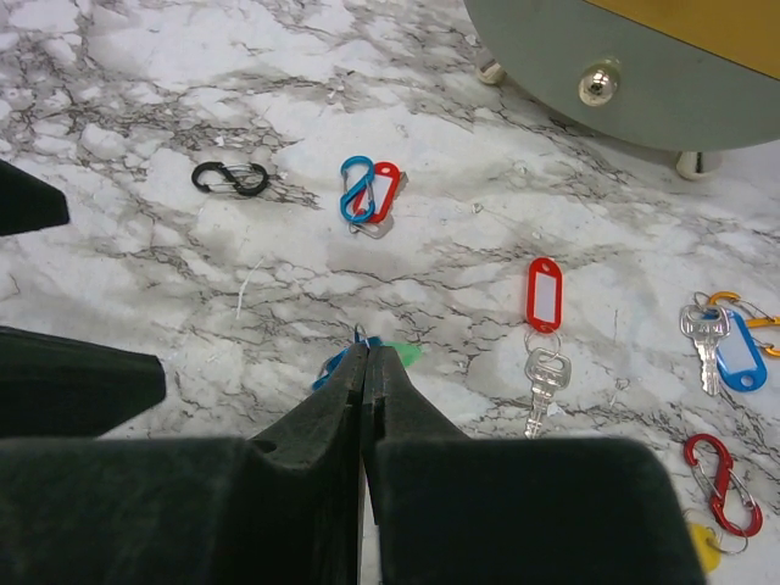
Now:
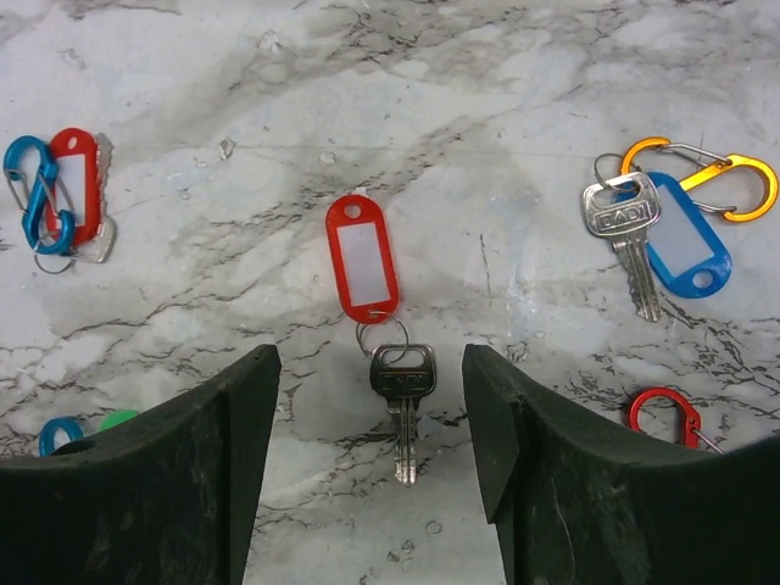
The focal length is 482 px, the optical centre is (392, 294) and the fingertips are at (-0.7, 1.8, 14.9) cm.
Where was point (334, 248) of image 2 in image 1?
[531, 282]
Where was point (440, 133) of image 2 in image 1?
[606, 247]
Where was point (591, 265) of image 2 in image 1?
[679, 350]
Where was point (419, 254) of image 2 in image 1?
[576, 306]
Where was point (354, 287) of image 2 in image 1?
[536, 307]
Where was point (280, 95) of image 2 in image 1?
[518, 193]
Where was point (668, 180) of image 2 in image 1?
[737, 317]
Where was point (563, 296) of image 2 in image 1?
[658, 362]
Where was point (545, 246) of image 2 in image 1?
[653, 330]
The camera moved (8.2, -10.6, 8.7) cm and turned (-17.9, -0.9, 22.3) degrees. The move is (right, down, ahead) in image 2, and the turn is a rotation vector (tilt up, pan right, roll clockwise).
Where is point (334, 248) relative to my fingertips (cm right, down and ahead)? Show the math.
Match in image 1: (531, 282)
Lens distortion: small
Without the rotation = (531, 282) rotated by (17.9, 0.9, -22.3) degrees = (503, 69)
Disparity in y = 69 - 248 = -179 px
Pixels from centre = 69 - 294 = -225 px
Depth = (focal length × move down - pixels from centre × move ahead) / disparity = (482 × (-10.6) - (-225) × 8.7) / (-179) = (-5109.2 - (-1957.5)) / (-179) = -3151.7 / (-179) = 17.6 cm
Right of the camera = (x - centre x) × depth / focal length = (334 - 392) × 17.6 / 482 = -2.1 cm
Down from the camera = (y - centre y) × depth / focal length = (248 - 294) × 17.6 / 482 = -1.7 cm
Offset = (right, down, depth) - fingertips = (-2.1, -1.7, 17.6) - (-0.7, 1.8, 14.9) = (-1.4, -3.5, 2.7) cm
Between the fingers? no
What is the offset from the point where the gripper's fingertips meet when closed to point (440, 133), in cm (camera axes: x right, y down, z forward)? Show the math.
Match in image 1: (606, 247)
Lens distortion: small
Without the rotation = (606, 247) rotated by (17.9, 0.9, -22.3) degrees = (571, -5)
Disparity in y = -5 - 133 = -138 px
Pixels from centre = -5 - 294 = -299 px
Depth = (focal length × move down - pixels from centre × move ahead) / disparity = (482 × (-10.6) - (-299) × 8.7) / (-138) = (-5109.2 - (-2601.3)) / (-138) = -2507.9 / (-138) = 18.2 cm
Right of the camera = (x - centre x) × depth / focal length = (440 - 392) × 18.2 / 482 = 1.8 cm
Down from the camera = (y - centre y) × depth / focal length = (133 - 294) × 18.2 / 482 = -6.1 cm
Offset = (right, down, depth) - fingertips = (1.8, -6.1, 18.2) - (-0.7, 1.8, 14.9) = (2.5, -7.9, 3.3) cm
Between the fingers? no
